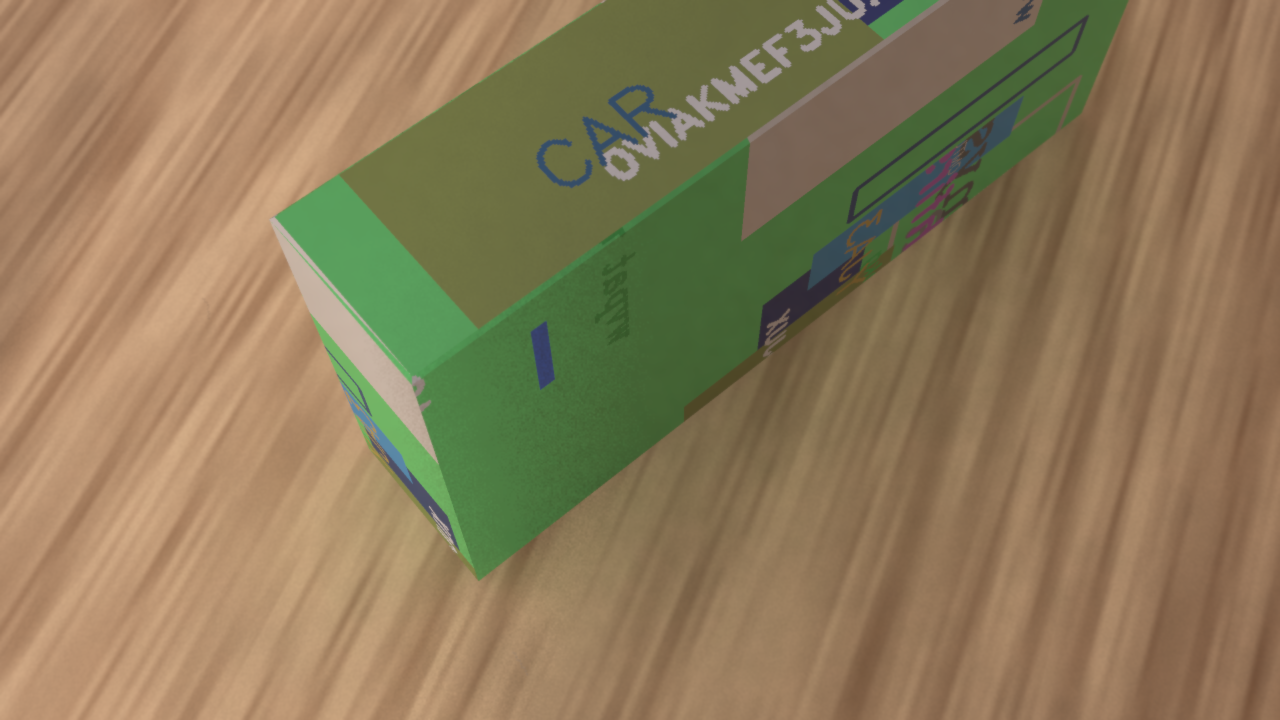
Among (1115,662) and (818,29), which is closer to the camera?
(818,29)

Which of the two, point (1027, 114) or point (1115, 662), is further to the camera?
point (1027, 114)

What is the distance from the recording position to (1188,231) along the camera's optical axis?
13.96 inches

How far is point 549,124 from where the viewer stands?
253 mm

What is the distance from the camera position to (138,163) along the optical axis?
0.368 meters

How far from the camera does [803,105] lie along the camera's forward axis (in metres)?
0.255

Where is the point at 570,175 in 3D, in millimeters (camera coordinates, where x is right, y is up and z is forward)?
(-12, 31, 248)

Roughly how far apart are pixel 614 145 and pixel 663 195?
1.3cm

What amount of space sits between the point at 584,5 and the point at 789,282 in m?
0.118

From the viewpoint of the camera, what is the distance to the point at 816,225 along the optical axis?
0.301m

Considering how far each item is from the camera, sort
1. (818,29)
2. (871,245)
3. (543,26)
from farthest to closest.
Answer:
(543,26)
(871,245)
(818,29)

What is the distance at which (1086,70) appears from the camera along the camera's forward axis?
348 millimetres

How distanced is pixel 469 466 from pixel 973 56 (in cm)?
12.9

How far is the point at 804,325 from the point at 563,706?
104mm

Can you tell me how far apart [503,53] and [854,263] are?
0.114m

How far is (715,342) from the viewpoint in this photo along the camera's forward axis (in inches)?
12.18

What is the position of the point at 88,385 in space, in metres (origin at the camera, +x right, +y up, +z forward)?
(-0.128, -0.006, 0.339)

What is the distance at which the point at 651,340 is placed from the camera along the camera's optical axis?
0.285 m

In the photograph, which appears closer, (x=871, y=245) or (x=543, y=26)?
(x=871, y=245)

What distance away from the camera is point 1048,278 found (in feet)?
1.145

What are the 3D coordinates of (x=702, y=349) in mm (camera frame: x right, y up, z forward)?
(13, 2, 307)

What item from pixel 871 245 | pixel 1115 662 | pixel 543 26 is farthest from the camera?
pixel 543 26

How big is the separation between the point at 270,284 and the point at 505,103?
11.9 cm
